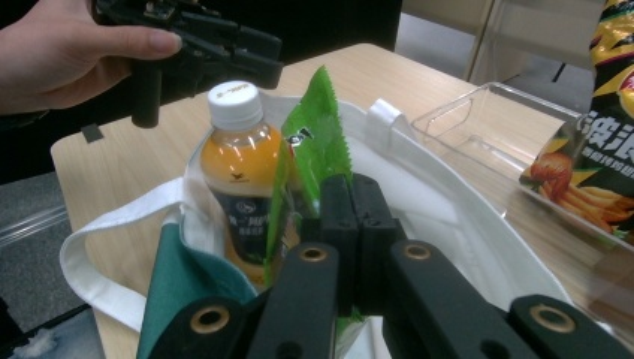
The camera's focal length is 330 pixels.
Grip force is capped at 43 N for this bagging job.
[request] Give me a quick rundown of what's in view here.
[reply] A black gripper is reaching over an open white and green bag on a light wood table, with a bottled orange drink and a green snack packet at the bag. A clear plastic tray with a dark snack bag is on the right. At the upper left, a person's hand is holding a black device.
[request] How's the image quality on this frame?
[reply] It's a bit soft and grainy, but the main objects are still easy to make out.
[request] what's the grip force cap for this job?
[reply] The grip force cap is 43 N.
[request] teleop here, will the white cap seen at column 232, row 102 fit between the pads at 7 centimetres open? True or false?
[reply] true
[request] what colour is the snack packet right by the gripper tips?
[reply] bright green
